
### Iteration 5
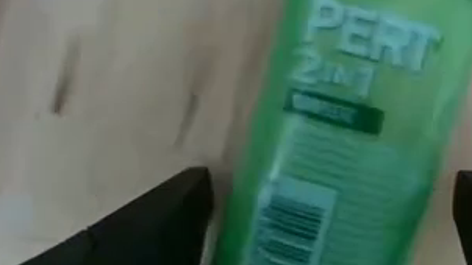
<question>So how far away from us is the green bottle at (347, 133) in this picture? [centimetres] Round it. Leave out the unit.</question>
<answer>8</answer>
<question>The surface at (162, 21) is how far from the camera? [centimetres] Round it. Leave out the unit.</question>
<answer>11</answer>

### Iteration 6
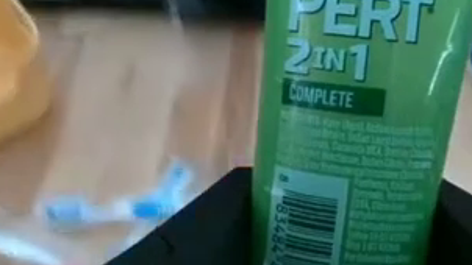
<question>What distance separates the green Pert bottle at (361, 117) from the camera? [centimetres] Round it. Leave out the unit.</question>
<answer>8</answer>
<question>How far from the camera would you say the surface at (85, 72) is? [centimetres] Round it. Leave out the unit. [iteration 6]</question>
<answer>50</answer>
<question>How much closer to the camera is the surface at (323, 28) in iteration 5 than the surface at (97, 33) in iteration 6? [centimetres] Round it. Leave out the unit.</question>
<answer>45</answer>
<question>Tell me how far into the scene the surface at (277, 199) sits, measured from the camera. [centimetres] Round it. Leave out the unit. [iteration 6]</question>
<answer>9</answer>
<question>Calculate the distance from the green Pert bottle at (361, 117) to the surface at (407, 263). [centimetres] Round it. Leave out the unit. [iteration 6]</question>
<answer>3</answer>
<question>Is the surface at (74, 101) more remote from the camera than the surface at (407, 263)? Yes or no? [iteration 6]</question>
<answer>yes</answer>
